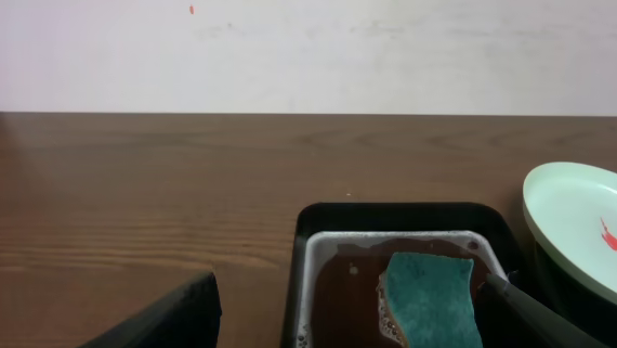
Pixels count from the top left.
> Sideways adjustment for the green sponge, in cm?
right 6.0 cm
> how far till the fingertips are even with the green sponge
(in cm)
about 13.4 cm
